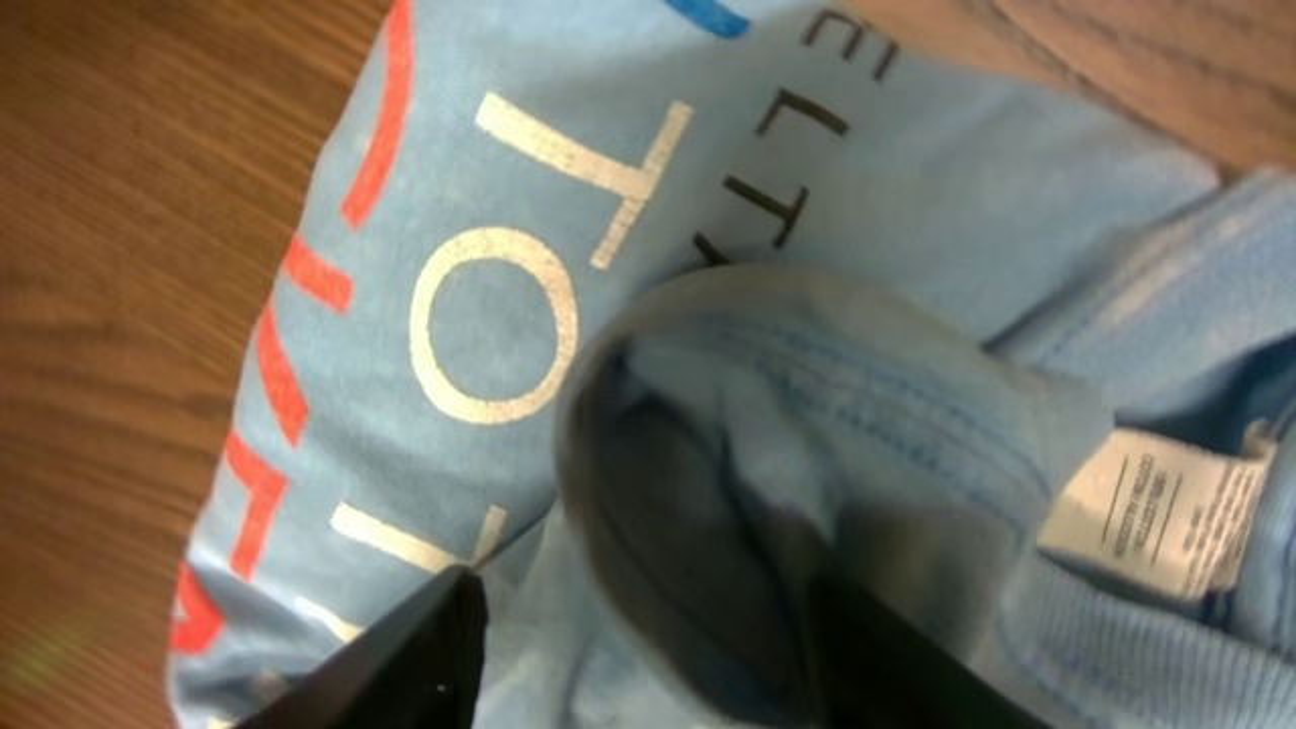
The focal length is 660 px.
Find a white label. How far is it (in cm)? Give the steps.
Location: (1155, 507)
Opposite edges: (1131, 579), (1171, 439)
Apparent span = √((1171 − 1131)² + (579 − 439)²) = 146 px
True span ≈ 2.5 cm
Distance = focal length × true span ÷ apparent span = 660 × 2.5 ÷ 146 = 11.3 cm
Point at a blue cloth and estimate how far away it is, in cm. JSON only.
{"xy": [987, 286], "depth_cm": 10.7}
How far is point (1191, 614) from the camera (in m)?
0.108
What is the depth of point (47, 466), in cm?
20.6
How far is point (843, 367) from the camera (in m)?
0.100
